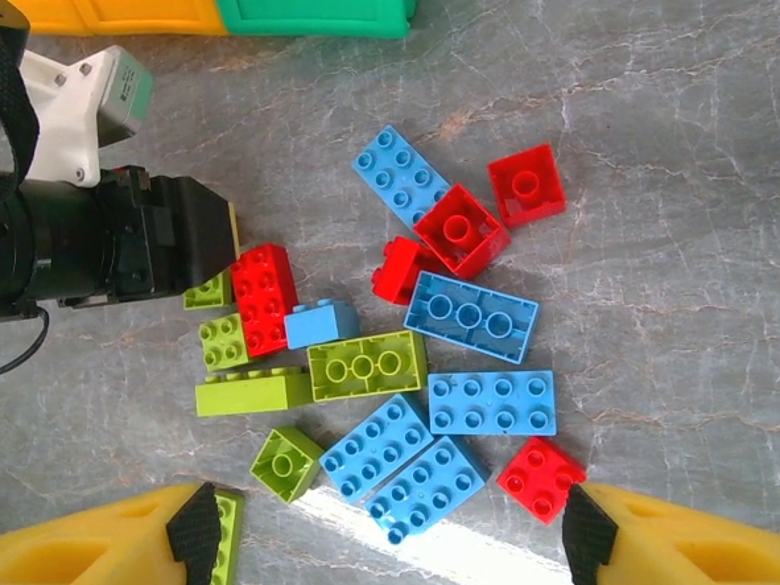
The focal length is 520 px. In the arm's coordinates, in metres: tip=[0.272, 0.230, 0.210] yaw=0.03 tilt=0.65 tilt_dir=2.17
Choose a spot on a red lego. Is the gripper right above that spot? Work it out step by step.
Red lego: pixel (539, 476)
Where the gripper would land: (523, 409)
Offset right in the picture ≈ 0.007 m
Offset up in the picture ≈ -0.032 m
Picture right, in the arm's axes = (cos(yaw), sin(yaw)) = (cos(0.03), sin(0.03)) = (1.000, 0.030)
Picture up, in the arm's axes = (-sin(yaw), cos(yaw)) = (-0.030, 1.000)
Move = offset right × picture right + offset up × picture up = 0.007 × (1.000, 0.030) + (-0.032) × (-0.030, 1.000) = (0.008, -0.032) m
Target = tip + move = (0.272, 0.230) + (0.008, -0.032) = (0.280, 0.198) m
Length of the move = √(0.008² + (-0.032)²) = 0.033 m
Lined up (within 0.02 m)? 0.033 ≥ 0.02, so no
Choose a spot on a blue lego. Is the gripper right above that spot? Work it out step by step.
Blue lego: pixel (490, 322)
Where the gripper would land: (523, 409)
Offset right in the picture ≈ -0.015 m
Offset up in the picture ≈ 0.043 m
Picture right, in the arm's axes = (cos(yaw), sin(yaw)) = (cos(0.03), sin(0.03)) = (1.000, 0.030)
Picture up, in the arm's axes = (-sin(yaw), cos(yaw)) = (-0.030, 1.000)
Move = offset right × picture right + offset up × picture up = -0.015 × (1.000, 0.030) + 0.043 × (-0.030, 1.000) = (-0.016, 0.043) m
Target = tip + move = (0.272, 0.230) + (-0.016, 0.043) = (0.256, 0.273) m
Length of the move = √((-0.016)² + 0.043²) = 0.046 m
Lined up (within 0.02 m)? 0.046 ≥ 0.02, so no
